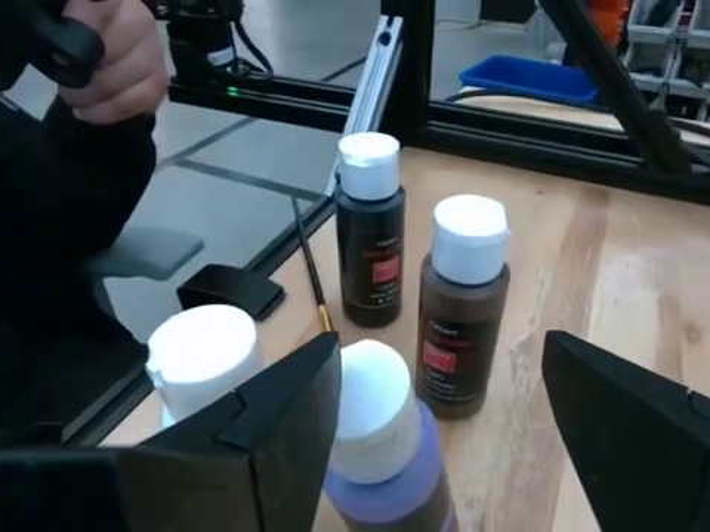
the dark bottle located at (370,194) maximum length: 0.100 metres
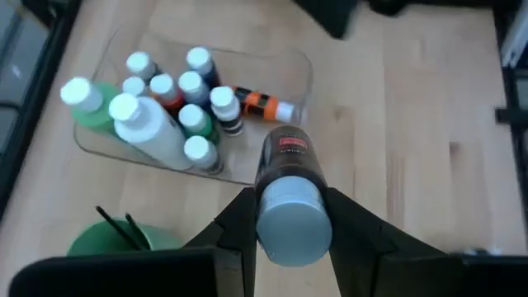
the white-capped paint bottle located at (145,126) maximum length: 0.083 metres
